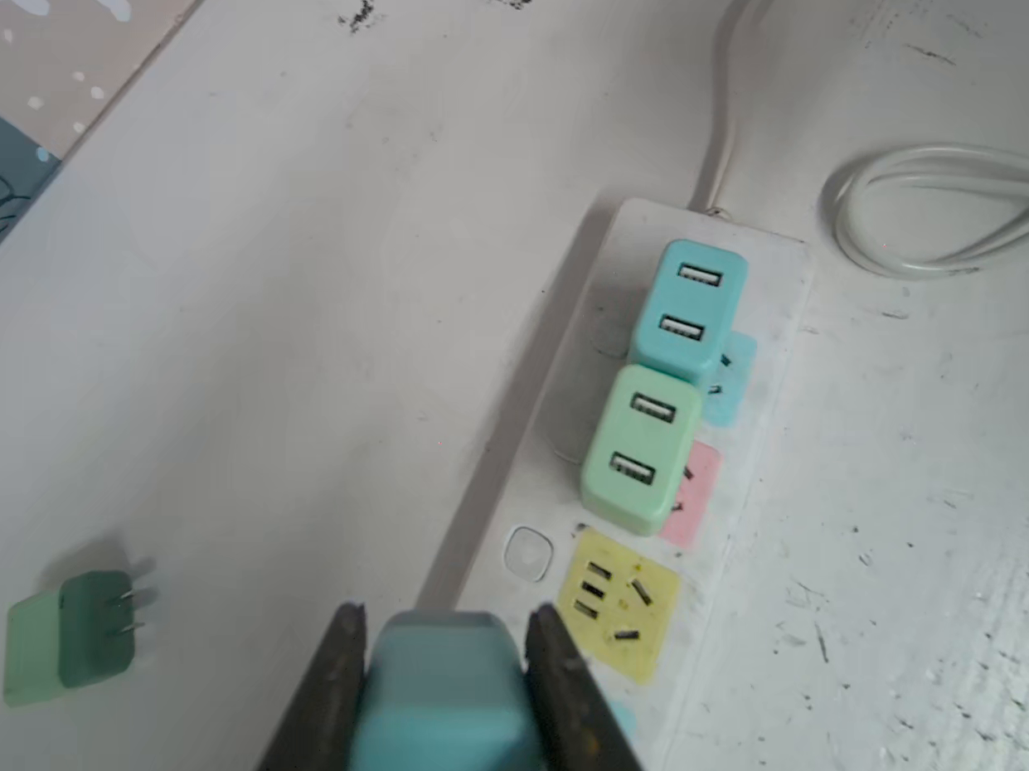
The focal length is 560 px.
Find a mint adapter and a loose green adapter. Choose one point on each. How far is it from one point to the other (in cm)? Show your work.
Mint adapter: pixel (643, 452), depth ~ 16.3 cm
Loose green adapter: pixel (67, 635), depth ~ 24.0 cm
Gap in the image plane ~ 23.8 cm
Depth gap = 24.0 - 16.3 = 7.7 cm
Total distance = sqrt(gap in the image plane**2 + depth gap**2) = sqrt(23.8**2 + 7.7**2) = 25.0 cm
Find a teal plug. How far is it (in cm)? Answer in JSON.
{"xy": [441, 705], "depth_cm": 7.2}
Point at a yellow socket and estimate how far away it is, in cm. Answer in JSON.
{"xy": [621, 607], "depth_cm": 18.7}
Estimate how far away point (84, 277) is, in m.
0.355
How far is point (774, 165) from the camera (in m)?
0.261
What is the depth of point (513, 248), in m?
0.281
